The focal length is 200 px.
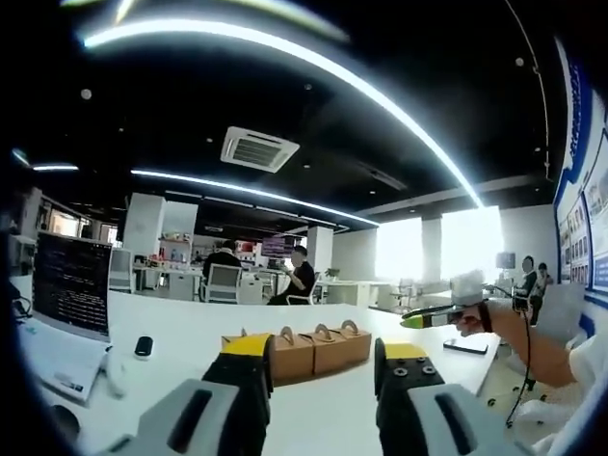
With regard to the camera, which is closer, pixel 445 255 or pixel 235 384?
pixel 235 384

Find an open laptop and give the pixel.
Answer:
(71, 284)

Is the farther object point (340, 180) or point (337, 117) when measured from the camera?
point (340, 180)

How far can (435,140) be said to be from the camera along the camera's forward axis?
1.80 meters

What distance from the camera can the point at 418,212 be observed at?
4572 millimetres

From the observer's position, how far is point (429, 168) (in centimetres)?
297.6

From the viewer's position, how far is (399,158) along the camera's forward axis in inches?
114.31

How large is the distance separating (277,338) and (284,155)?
8.274ft

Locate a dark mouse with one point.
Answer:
[144, 347]

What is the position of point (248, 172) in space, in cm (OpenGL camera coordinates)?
(-106.9, 107.1, -368.4)

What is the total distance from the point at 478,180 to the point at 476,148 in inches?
41.75

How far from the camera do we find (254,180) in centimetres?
403.5

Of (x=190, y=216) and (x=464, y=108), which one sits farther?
(x=190, y=216)

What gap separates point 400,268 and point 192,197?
5.66 m

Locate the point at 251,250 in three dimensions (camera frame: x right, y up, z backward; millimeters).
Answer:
(-1420, -587, -5403)

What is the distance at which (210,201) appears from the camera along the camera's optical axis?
195.39 inches

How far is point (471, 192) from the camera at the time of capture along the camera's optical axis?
8.658 ft

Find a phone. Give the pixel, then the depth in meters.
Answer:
(465,346), 0.422 meters

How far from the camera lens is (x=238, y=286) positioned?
2616 millimetres

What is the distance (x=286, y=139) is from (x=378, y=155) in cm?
150.2
